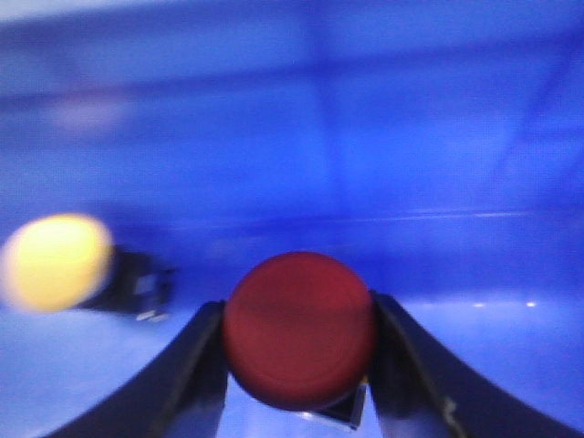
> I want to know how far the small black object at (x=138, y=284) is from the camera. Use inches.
8.1 inches
